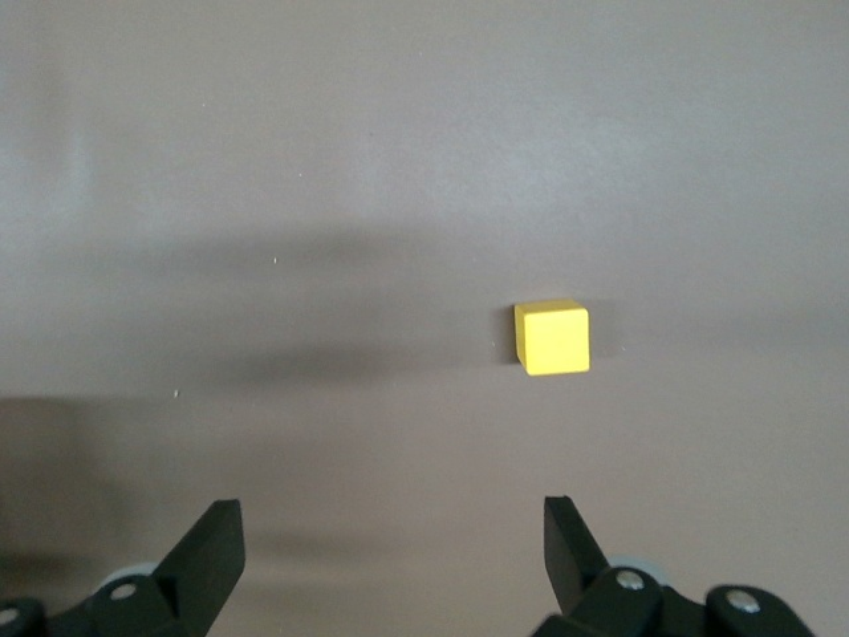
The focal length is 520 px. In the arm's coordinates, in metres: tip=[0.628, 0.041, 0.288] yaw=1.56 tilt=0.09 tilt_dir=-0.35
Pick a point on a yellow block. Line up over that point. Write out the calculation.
Yellow block: pixel (552, 328)
Spot straight below the gripper: (421, 323)
Offset right in the image ≈ 0.102 m
Offset up in the image ≈ 0.005 m
Image right, in the arm's axes = (cos(yaw), sin(yaw)) = (cos(1.56), sin(1.56)) = (0.011, 1.000)
Image up, in the arm's axes = (-sin(yaw), cos(yaw)) = (-1.000, 0.011)
Move = offset right · image right + offset up · image up = 0.102 · (0.011, 1.000) + 0.005 · (-1.000, 0.011) = (-0.004, 0.102) m
Target = tip + move = (0.628, 0.041) + (-0.004, 0.102) = (0.624, 0.143) m
Distance to move = √((-0.004)² + 0.102²) = 0.102 m
Already lined up (within 0.02 m)? 0.102 ≥ 0.02, so no
